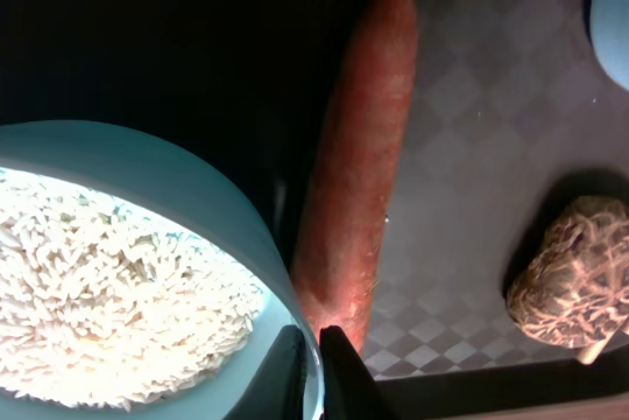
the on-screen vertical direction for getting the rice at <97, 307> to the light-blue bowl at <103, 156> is up
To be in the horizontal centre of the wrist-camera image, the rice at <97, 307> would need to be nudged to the right.
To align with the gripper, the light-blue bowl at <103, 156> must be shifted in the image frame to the right.
